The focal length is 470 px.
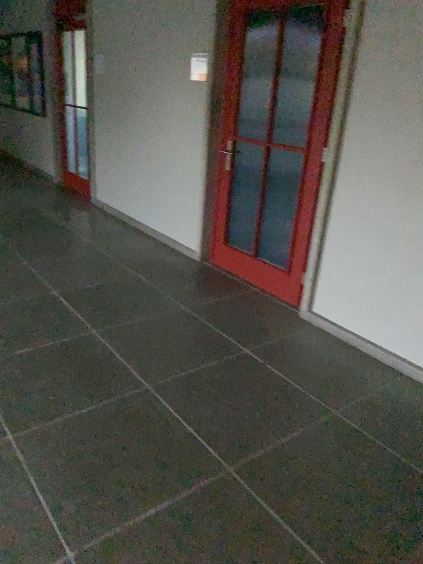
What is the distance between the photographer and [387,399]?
247 centimetres

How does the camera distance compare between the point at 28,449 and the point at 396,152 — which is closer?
the point at 28,449

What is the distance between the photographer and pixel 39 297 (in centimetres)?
329

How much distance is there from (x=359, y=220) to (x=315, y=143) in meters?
0.56

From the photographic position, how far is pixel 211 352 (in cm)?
280

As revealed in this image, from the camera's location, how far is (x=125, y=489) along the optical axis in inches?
71.2

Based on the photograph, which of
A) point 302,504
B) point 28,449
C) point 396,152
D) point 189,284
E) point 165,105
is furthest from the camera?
point 165,105

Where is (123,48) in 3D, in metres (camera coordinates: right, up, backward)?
(-0.88, 2.30, -4.74)

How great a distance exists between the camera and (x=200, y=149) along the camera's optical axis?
4000 millimetres

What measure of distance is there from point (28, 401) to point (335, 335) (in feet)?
6.24

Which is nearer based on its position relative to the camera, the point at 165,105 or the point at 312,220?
the point at 312,220

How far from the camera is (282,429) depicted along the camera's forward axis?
2193 millimetres

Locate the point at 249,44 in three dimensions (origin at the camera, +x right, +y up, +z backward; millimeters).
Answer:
(355, 2151, -4340)

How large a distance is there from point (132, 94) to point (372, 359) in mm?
3483

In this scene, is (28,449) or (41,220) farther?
(41,220)

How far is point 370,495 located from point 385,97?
201 cm

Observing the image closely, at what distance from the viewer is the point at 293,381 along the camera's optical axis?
2574mm

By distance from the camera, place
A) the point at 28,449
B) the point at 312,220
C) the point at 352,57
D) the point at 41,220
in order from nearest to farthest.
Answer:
the point at 28,449 → the point at 352,57 → the point at 312,220 → the point at 41,220

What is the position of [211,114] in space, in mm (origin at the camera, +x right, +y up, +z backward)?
(7, 1329, -3855)

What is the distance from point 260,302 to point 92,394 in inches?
60.7

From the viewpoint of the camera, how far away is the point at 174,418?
222cm

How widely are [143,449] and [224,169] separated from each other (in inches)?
98.5

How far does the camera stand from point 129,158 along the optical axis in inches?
194
